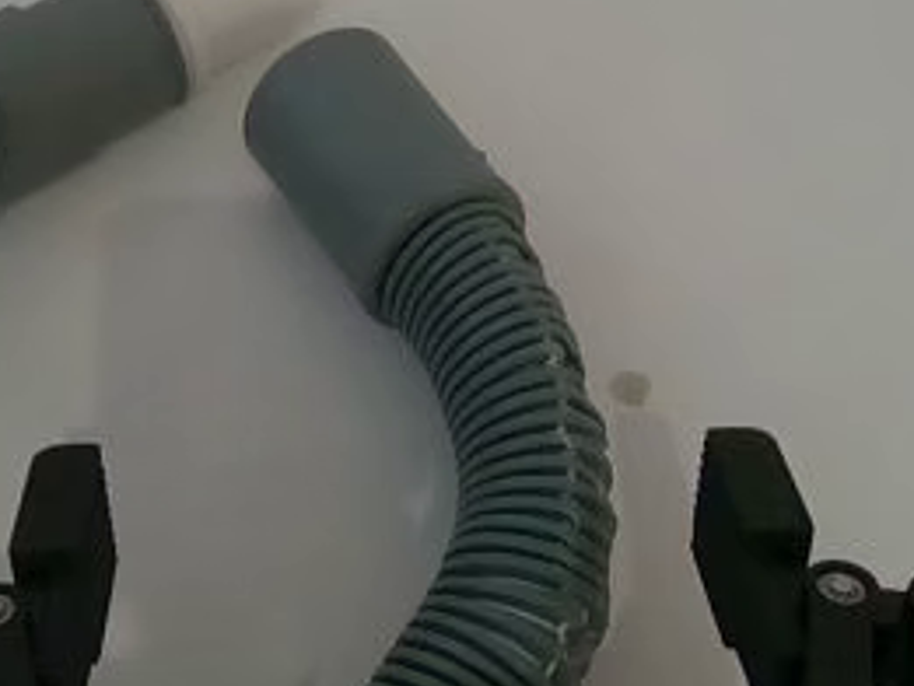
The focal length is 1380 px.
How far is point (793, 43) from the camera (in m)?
0.24
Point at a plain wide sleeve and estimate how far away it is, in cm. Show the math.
Position in the image: (362, 145)
Edge pixels: (295, 213), (437, 105)
Span in the image = √((437 − 295)² + (213 − 105)²) = 178 px
Actual span ≈ 2.6 cm
Depth = focal length × actual span / span in the image = 1380 × 2.6 / 178 = 20.2 cm
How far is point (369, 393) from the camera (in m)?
0.20
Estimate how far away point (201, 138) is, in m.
0.23
